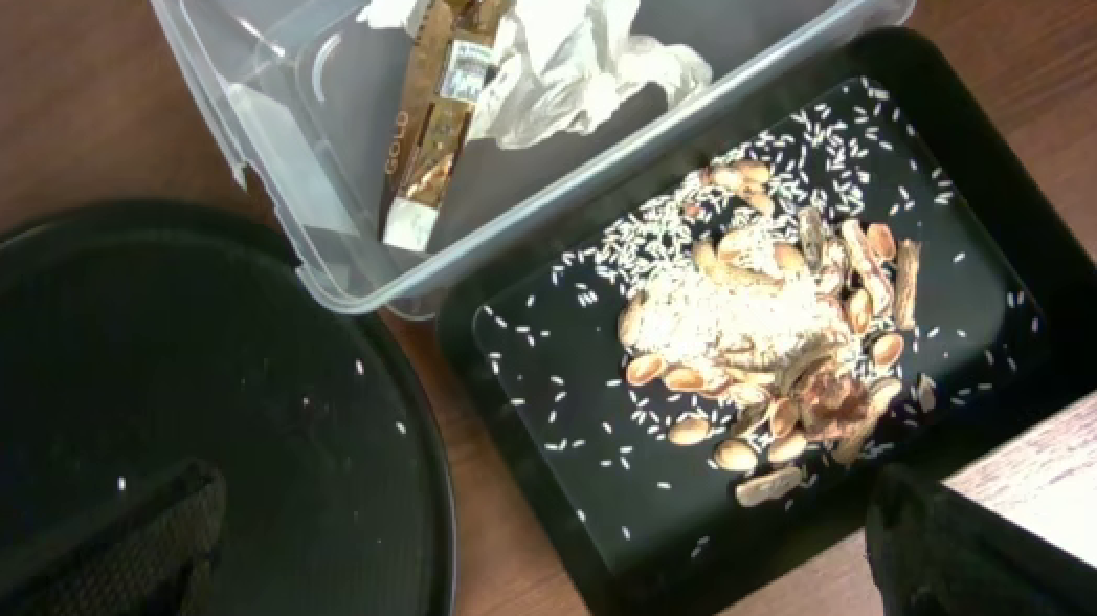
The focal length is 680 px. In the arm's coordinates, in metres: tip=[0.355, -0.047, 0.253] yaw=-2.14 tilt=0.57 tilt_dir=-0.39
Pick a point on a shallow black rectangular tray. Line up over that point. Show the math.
Shallow black rectangular tray: at (1051, 292)
Where the gripper would land: (600, 381)
Gap right in the picture: about 0.213 m
Gap up in the picture: about 0.045 m
Picture right, in the arm's axes = (cos(yaw), sin(yaw)) = (cos(-2.14), sin(-2.14)) = (-0.539, -0.842)
Picture up, in the arm's axes = (-sin(yaw), cos(yaw)) = (0.842, -0.539)
Move = gap right * picture right + gap up * picture up = 0.213 * (-0.539, -0.842) + 0.045 * (0.842, -0.539) = (-0.077, -0.204) m
Goal = tip + move = (0.355, -0.047) + (-0.077, -0.204) = (0.278, -0.251) m
Distance to move = sqrt((-0.077)^2 + (-0.204)^2) = 0.218 m
Lined up already (within 0.02 m)? 0.218 >= 0.02, so no
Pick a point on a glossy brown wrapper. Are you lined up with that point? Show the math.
Glossy brown wrapper: at (436, 103)
Where the gripper would land: (600, 381)
Gap right in the picture: about -0.081 m
Gap up in the picture: about 0.138 m
Picture right, in the arm's axes = (cos(yaw), sin(yaw)) = (cos(-2.14), sin(-2.14)) = (-0.539, -0.842)
Picture up, in the arm's axes = (-sin(yaw), cos(yaw)) = (0.842, -0.539)
Move = gap right * picture right + gap up * picture up = -0.081 * (-0.539, -0.842) + 0.138 * (0.842, -0.539) = (0.160, -0.006) m
Goal = tip + move = (0.355, -0.047) + (0.160, -0.006) = (0.515, -0.053) m
Distance to move = sqrt(0.160^2 + (-0.006)^2) = 0.160 m
Lined up (within 0.02 m)? 0.160 >= 0.02, so no
